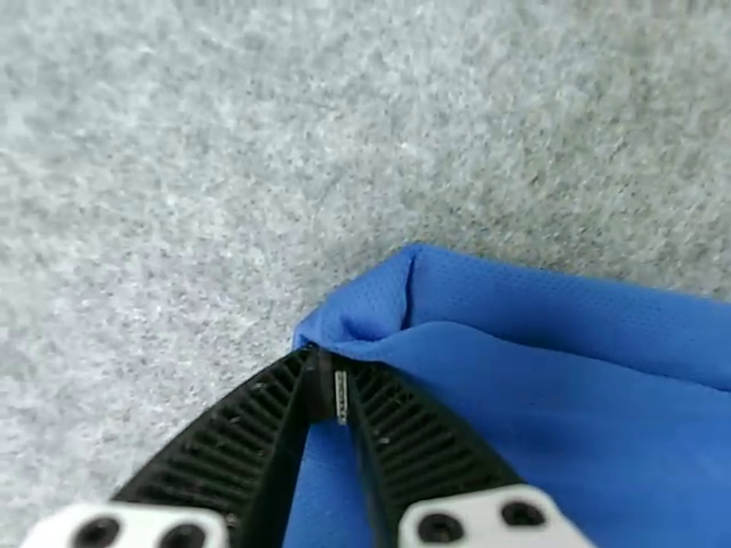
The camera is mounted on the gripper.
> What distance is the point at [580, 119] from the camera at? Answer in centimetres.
10.4 cm
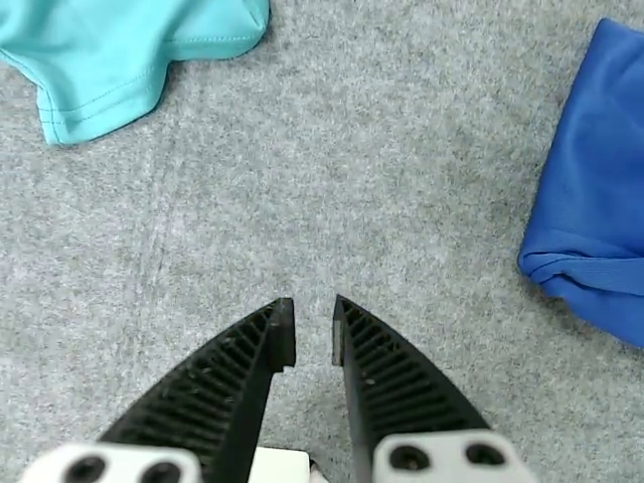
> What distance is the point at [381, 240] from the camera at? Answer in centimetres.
26.7 cm
